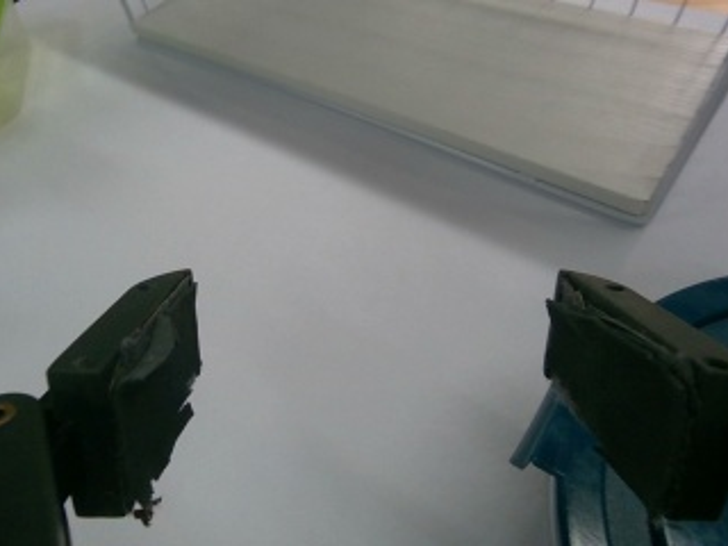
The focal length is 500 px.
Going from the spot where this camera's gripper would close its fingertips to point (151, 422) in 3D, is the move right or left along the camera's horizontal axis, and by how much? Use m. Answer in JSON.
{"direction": "left", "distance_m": 0.033}

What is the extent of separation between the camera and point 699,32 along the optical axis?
312 millimetres

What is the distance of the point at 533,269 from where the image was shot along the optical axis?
0.777 ft

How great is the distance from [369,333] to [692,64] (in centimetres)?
24.9

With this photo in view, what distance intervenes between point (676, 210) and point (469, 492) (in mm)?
171

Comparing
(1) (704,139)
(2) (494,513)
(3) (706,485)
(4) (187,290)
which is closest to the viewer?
(3) (706,485)

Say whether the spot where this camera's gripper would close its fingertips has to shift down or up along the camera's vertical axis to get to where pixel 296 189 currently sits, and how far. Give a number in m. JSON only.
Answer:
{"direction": "up", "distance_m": 0.054}

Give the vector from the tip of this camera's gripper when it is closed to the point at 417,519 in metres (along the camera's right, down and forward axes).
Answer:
(0.018, 0.082, 0.066)

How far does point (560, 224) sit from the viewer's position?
9.87 inches

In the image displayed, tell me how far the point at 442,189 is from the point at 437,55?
0.107m

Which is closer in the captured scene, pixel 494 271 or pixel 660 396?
pixel 660 396

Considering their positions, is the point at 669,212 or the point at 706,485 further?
the point at 669,212

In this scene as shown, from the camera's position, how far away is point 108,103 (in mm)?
344

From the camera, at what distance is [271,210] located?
272 mm

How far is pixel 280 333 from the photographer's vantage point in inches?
8.93

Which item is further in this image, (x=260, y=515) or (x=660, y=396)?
(x=260, y=515)

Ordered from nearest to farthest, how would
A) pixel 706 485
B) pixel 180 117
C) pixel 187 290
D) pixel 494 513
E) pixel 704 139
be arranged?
pixel 706 485
pixel 187 290
pixel 494 513
pixel 704 139
pixel 180 117

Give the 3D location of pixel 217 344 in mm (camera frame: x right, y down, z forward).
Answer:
(-68, 33, 226)

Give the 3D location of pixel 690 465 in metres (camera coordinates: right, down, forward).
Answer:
(0.042, 0.025, 0.067)

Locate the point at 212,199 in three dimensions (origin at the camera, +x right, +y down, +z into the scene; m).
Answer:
(-0.088, -0.043, 0.281)

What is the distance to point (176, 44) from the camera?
1.205ft

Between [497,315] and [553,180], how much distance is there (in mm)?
81

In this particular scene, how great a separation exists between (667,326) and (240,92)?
1.059 feet

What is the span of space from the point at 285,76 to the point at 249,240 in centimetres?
12.8

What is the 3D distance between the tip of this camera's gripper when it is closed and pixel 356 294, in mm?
124

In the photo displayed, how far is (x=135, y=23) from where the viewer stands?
38.6 centimetres

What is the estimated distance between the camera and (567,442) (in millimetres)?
121
